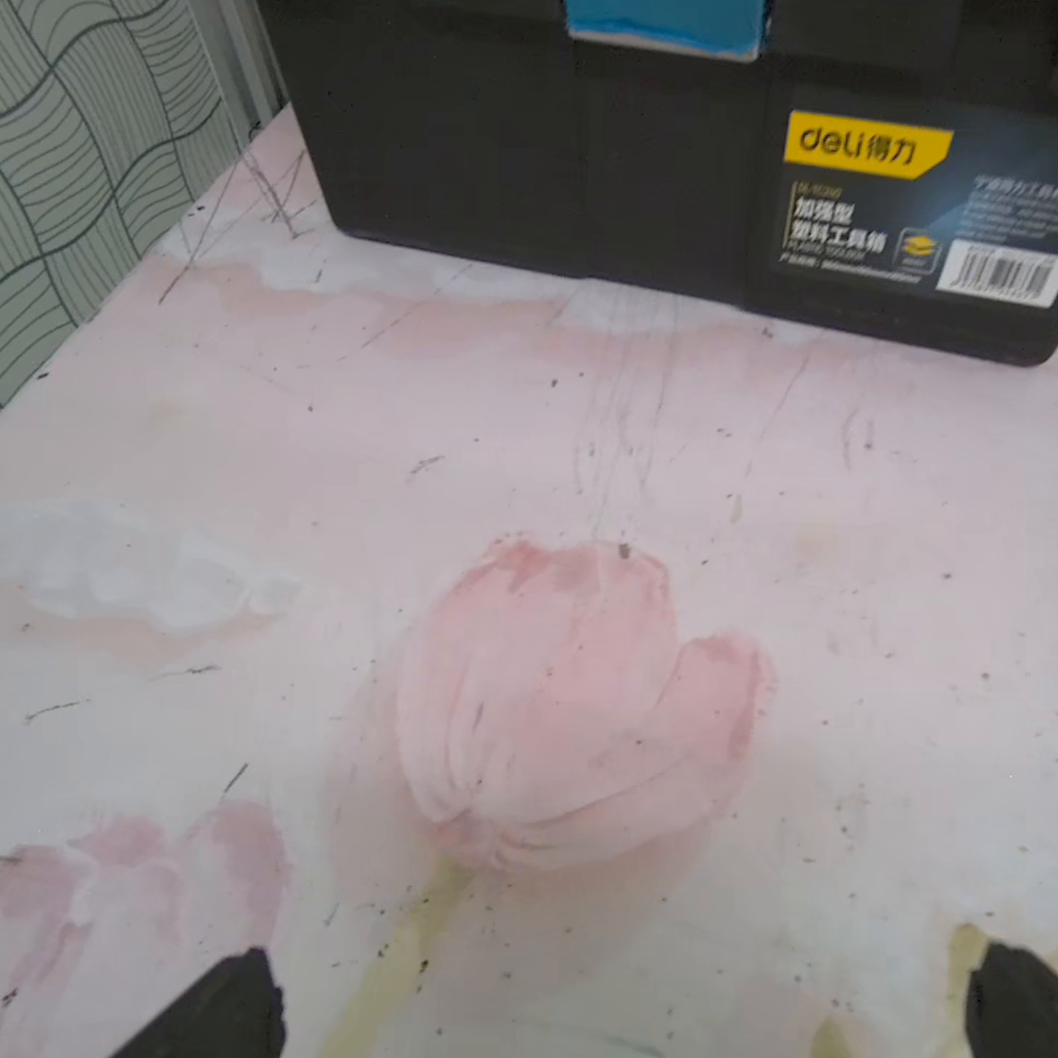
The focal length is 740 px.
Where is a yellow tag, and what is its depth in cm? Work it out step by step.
Pixel: (826, 141)
Endpoints: (787, 136), (944, 157)
Size in pixels = sqrt((944 - 787)**2 + (157 - 136)**2) = 158 px
True size ~ 5.3 cm
Depth = focal length * true size / size in pixels = 740 * 5.3 / 158 = 24.8 cm
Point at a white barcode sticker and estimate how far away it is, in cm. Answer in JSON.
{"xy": [1002, 273], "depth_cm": 27.5}
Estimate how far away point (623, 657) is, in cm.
23.0
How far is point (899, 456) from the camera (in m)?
0.28
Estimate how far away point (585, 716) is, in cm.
21.9
